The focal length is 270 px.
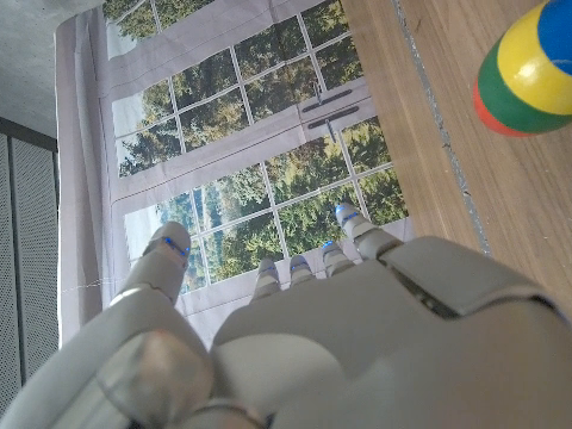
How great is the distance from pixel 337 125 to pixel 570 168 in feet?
1.635

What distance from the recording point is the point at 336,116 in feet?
2.109

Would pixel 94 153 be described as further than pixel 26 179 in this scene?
No

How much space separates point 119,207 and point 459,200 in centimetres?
77.8

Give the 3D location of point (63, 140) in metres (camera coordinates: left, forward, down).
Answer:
(0.651, 0.808, -0.200)

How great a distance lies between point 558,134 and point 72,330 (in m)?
0.912

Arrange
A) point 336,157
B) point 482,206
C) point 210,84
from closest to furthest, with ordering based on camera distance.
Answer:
1. point 482,206
2. point 336,157
3. point 210,84

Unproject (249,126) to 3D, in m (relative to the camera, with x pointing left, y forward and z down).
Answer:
(0.092, 0.694, -0.206)

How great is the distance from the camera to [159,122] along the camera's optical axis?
0.766 m

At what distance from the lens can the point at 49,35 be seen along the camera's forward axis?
3.372ft

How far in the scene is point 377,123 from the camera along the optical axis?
0.618 m

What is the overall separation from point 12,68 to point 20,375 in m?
1.143

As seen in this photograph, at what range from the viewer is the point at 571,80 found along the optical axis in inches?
4.70

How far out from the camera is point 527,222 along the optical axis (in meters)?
0.224

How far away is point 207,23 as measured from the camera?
0.787 metres

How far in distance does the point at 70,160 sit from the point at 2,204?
2.568ft

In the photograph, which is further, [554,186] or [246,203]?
[246,203]

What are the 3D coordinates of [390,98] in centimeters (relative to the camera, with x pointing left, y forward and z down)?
(-19.6, 49.8, -19.9)

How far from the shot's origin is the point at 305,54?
0.693 metres

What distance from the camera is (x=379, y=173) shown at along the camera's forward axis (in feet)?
1.969

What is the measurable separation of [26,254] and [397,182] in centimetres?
158.4

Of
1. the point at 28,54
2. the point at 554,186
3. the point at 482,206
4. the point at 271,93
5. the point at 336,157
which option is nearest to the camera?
the point at 554,186

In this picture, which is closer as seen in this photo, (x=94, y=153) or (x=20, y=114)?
(x=94, y=153)
